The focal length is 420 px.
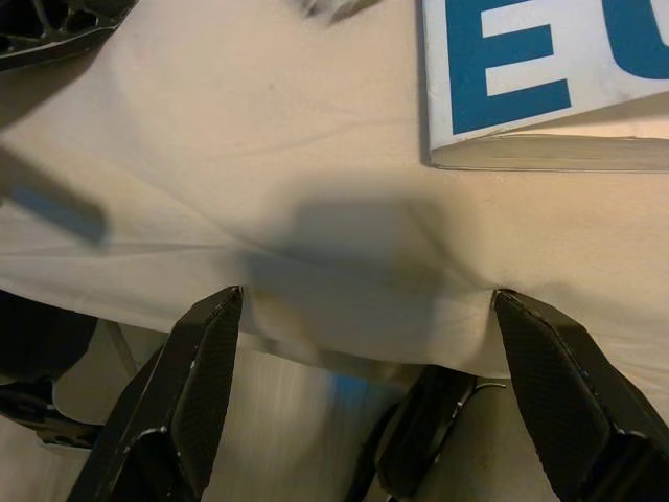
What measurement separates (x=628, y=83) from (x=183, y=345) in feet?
0.338

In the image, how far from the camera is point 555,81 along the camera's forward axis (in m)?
0.091

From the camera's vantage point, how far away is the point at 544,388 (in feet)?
0.281

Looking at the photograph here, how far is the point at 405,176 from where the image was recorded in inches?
4.22

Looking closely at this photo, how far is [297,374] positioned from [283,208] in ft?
1.587

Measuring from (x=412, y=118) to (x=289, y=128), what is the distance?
33mm

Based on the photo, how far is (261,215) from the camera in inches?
4.57

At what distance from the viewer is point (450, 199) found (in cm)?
10.5

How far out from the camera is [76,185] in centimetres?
13.1

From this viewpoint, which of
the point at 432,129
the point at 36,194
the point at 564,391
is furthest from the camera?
the point at 36,194

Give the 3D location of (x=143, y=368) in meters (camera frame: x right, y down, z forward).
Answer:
(-0.035, 0.022, 0.077)

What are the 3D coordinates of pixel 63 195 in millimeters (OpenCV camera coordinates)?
(-86, -17, 133)

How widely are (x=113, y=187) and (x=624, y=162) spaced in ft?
0.447

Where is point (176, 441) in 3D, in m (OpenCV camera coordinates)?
(-0.026, 0.031, 0.068)

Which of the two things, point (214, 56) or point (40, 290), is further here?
point (40, 290)

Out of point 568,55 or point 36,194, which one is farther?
point 36,194

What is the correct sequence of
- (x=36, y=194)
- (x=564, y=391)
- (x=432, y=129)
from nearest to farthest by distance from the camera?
(x=564, y=391) → (x=432, y=129) → (x=36, y=194)

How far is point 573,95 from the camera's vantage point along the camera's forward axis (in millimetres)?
89

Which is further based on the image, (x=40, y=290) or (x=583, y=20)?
(x=40, y=290)

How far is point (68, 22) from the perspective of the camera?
0.389ft

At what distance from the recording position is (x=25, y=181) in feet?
0.443

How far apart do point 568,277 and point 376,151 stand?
0.057 metres

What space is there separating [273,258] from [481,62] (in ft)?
0.237
